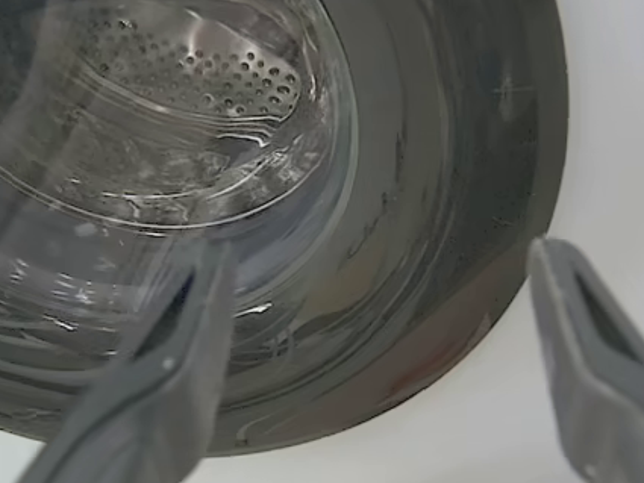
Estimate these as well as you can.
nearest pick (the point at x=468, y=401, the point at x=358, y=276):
the point at x=358, y=276
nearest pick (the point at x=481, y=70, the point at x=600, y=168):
the point at x=481, y=70
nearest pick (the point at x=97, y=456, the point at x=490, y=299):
the point at x=97, y=456
